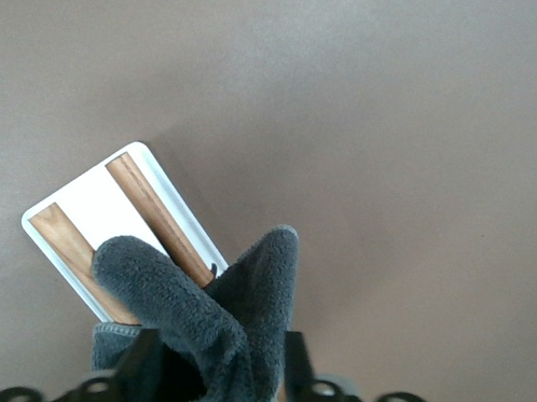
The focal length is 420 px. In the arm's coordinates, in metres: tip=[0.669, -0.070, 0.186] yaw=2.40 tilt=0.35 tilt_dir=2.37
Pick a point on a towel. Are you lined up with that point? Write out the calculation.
Towel: pixel (221, 330)
Going straight down, the gripper lands at: (221, 368)
Gap right in the picture ≈ -0.002 m
Gap up in the picture ≈ 0.020 m
Picture right, in the arm's axes = (cos(yaw), sin(yaw)) = (cos(2.40), sin(2.40)) = (-0.737, 0.675)
Picture up, in the arm's axes = (-sin(yaw), cos(yaw)) = (-0.675, -0.737)
Move = gap right × picture right + gap up × picture up = -0.002 × (-0.737, 0.675) + 0.020 × (-0.675, -0.737) = (-0.012, -0.016) m
Target = tip + move = (0.669, -0.070) + (-0.012, -0.016) = (0.657, -0.086) m
Length of the move = √((-0.012)² + (-0.016)²) = 0.02000 m
Lined up (within 0.02 m)? 0.02000 ≥ 0.02, so no
